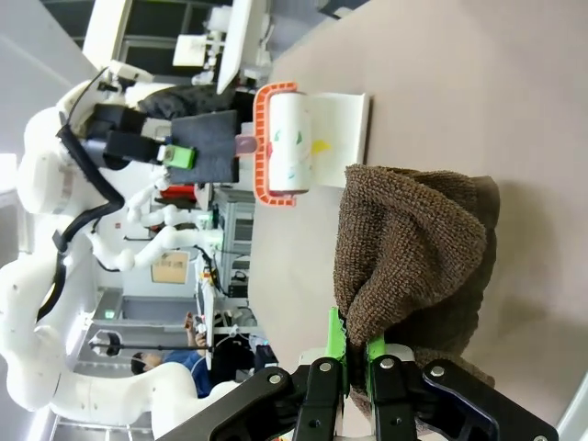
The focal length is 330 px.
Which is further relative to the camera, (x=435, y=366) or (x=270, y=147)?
(x=270, y=147)

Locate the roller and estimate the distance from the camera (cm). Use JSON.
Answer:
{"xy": [285, 147], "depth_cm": 33.1}

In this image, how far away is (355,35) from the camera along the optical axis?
14.77 inches

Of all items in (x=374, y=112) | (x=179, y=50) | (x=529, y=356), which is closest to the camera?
(x=529, y=356)

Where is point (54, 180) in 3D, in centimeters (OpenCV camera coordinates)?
(-32.5, -7.0, 38.3)

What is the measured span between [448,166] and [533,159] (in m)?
0.078

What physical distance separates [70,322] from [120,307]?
1099 mm

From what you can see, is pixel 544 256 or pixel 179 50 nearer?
pixel 544 256

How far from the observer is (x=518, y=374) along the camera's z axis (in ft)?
0.524

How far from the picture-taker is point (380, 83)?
0.326m

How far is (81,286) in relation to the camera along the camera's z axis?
418.2 centimetres

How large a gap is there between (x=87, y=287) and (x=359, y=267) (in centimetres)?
542.3

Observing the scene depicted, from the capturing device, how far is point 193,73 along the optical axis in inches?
196.86

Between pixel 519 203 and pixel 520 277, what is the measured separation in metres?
0.046

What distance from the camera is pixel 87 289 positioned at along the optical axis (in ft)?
14.683

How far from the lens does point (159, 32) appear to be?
4.612 m

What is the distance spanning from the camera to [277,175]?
1.108 feet

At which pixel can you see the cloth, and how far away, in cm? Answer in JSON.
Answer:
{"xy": [413, 257], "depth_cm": 10.9}

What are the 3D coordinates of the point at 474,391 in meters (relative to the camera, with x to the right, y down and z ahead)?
(0.052, 0.045, 0.076)
